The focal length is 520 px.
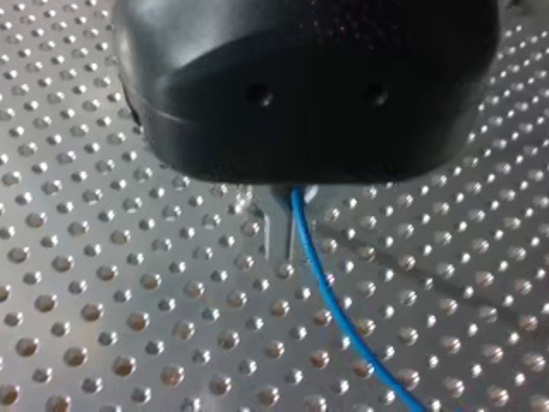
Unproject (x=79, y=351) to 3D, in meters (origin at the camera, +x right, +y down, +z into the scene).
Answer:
(-0.081, 0.060, 0.211)

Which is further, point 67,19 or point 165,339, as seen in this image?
point 67,19

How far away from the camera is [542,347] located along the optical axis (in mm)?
251

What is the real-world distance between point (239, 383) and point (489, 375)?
4.46 inches

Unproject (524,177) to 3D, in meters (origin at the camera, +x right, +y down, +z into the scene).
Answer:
(0.146, -0.016, 0.315)

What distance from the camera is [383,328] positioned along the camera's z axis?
0.793ft

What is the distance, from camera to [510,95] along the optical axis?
14.13 inches

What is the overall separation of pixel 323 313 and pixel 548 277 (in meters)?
0.124

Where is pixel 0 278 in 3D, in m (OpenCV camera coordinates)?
(-0.120, 0.032, 0.224)

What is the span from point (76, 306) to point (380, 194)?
0.545 feet

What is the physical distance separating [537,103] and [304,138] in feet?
1.070

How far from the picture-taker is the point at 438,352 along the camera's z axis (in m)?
0.239

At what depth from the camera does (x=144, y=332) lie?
22.1 cm

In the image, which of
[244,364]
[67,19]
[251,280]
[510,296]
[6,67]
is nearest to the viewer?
[244,364]

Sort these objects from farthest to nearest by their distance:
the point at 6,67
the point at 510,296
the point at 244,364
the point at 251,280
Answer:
the point at 6,67
the point at 510,296
the point at 251,280
the point at 244,364

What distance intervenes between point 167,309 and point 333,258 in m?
0.085

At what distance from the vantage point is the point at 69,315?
219 millimetres

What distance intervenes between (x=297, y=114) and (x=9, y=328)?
7.28 inches

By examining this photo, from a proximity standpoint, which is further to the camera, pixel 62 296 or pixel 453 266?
pixel 453 266

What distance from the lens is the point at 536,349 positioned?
9.81 inches

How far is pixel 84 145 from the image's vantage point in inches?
10.81

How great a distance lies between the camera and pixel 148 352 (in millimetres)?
216

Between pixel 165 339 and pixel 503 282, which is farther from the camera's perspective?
pixel 503 282
